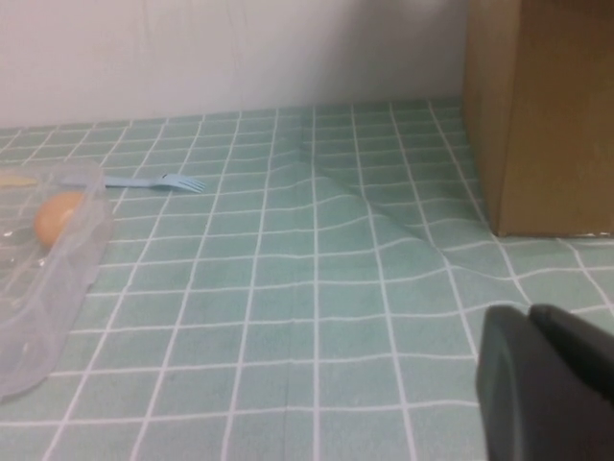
What's the 3D distance point (175, 126) to point (74, 364)? [inches] Number only.
Answer: 16.4
What's the 3D distance the cardboard box seen at (541, 115) to point (63, 160)? [inches] Number only.
Answer: 20.2
What's the 3D distance point (311, 291) to point (145, 223)? [inches] Number only.
Answer: 7.4
What's the 3D distance point (382, 88) to point (339, 395)? [inches] Number only.
Answer: 19.1
The cardboard box seen at (541, 115) — depth? [inches] Number only.
Answer: 15.2
Depth reading at point (74, 364)? [inches] Number only.
Answer: 14.6
